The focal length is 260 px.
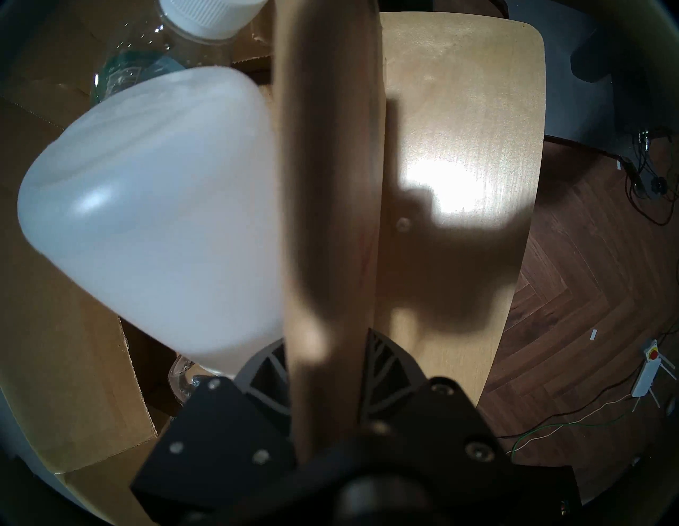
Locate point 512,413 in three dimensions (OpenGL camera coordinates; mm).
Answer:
(802, -686, -1042)

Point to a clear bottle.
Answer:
[146, 54]

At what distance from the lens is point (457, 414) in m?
0.067

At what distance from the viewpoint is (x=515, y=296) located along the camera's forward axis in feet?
3.064

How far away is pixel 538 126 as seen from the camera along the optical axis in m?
0.196

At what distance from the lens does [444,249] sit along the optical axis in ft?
0.806

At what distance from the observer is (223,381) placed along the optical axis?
0.258 feet

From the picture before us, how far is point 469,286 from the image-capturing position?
0.809 feet

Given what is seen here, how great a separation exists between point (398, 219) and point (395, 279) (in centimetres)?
6.3

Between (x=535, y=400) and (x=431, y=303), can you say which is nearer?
(x=431, y=303)

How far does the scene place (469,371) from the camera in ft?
0.868

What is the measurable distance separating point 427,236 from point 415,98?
13.0cm

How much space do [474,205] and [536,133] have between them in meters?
0.085

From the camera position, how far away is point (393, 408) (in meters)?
0.074

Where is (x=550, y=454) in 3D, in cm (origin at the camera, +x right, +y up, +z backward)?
(109.9, -98.7, -102.1)

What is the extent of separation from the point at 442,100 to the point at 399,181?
0.083 m

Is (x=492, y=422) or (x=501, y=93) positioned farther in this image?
(x=492, y=422)

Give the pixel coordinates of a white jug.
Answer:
(155,213)

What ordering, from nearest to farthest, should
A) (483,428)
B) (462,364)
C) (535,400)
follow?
(483,428) < (462,364) < (535,400)
